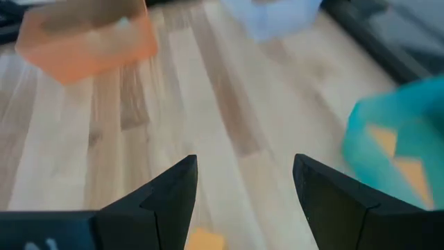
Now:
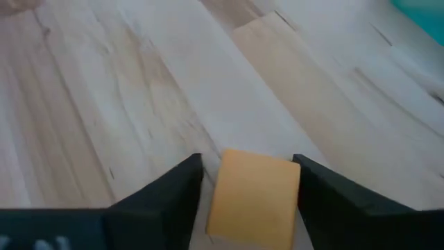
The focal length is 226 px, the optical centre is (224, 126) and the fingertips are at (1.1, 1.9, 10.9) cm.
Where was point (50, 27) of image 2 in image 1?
[150, 137]
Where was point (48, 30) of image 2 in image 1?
[149, 139]
